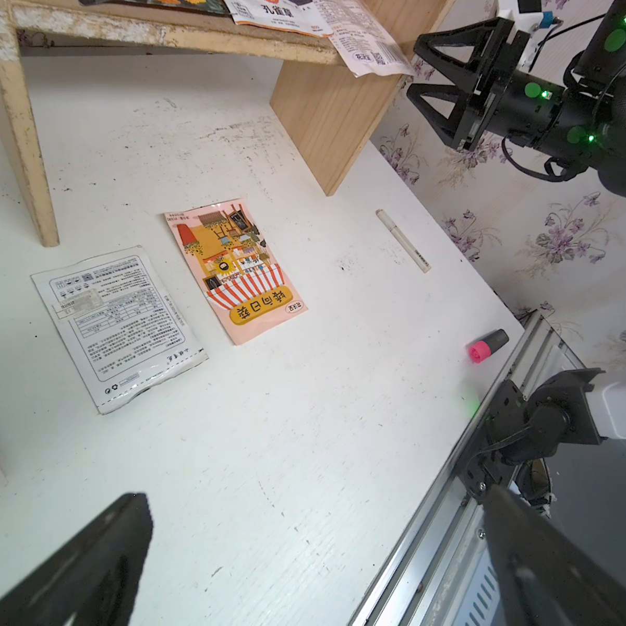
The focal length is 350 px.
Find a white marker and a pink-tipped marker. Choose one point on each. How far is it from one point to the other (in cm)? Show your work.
White marker: at (385, 220), depth ~ 61.6 cm
Pink-tipped marker: at (479, 350), depth ~ 55.8 cm
Gap in the image plane ~ 25.0 cm
Depth gap = 61.6 - 55.8 = 5.8 cm
Distance = sqrt(gap in the image plane**2 + depth gap**2) = sqrt(25.0**2 + 5.8**2) = 25.7 cm
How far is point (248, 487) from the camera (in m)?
0.339
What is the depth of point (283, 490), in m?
0.351
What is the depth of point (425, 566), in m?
0.381
